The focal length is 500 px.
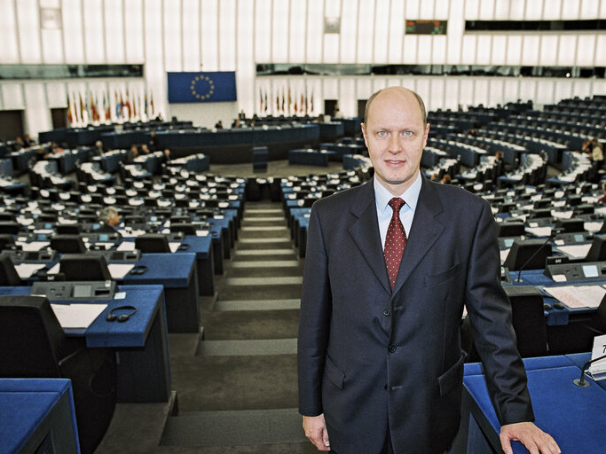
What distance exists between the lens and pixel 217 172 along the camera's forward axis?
22.0 meters

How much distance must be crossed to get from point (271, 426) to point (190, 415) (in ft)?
2.25

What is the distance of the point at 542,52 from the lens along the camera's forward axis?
30520 mm

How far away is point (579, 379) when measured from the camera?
2.03m

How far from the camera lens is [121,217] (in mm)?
9675

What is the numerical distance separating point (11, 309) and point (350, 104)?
106ft

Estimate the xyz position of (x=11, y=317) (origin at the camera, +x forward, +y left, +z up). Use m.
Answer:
(2.71, 1.56, -0.49)

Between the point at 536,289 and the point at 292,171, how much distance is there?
18947 mm

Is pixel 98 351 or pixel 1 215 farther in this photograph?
pixel 1 215

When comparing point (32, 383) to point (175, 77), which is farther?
point (175, 77)

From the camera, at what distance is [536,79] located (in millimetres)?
30485

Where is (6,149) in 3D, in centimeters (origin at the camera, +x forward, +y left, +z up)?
(2035, 1192, 313)

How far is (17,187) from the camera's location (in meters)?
14.1

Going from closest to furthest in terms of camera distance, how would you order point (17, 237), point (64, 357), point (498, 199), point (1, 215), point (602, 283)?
point (64, 357), point (602, 283), point (17, 237), point (1, 215), point (498, 199)

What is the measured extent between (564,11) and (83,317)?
33.9 m

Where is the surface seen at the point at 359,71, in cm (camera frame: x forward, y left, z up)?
(3241, -372, 1019)

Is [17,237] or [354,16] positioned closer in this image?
[17,237]

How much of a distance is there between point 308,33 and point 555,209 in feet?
86.8

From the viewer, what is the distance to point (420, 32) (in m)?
31.6

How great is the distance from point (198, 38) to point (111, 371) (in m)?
29.9

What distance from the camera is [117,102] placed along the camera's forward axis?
2839 cm

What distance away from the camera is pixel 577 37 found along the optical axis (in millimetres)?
29335

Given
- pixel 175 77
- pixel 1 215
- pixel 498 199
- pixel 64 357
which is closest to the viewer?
pixel 64 357
